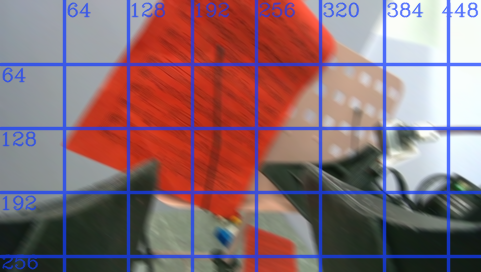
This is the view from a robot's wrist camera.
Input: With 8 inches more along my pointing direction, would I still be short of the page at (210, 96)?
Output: no
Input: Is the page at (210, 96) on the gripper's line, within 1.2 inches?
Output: no
